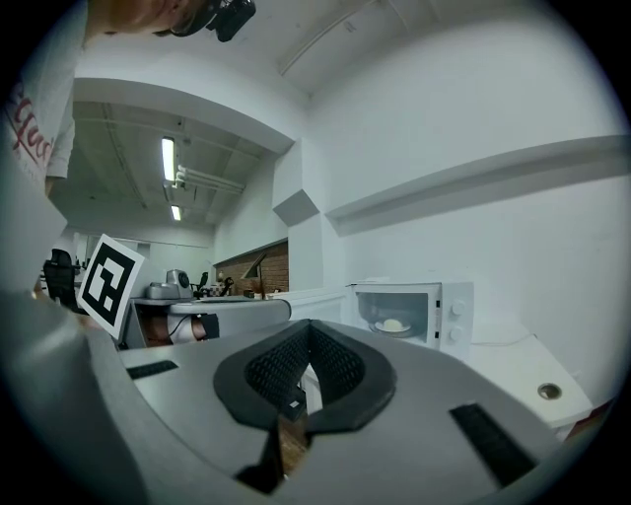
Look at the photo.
Operator: the point located at column 403, row 329 or the spot at column 274, row 159 nearer to camera
Robot: Should be the point located at column 403, row 329.
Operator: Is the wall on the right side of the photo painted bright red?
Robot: No, the wall on the right is white.
Operator: what is distance of the spot at column 317, row 147 to the camera
Robot: Roughly 45.5 inches from the viewpoint.
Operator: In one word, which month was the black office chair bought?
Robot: Unknown
Operator: Estimate the distance between the camera and the spot at column 251, row 243.
Robot: 84.2 inches or so.
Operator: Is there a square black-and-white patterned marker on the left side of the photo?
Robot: Yes, there is.
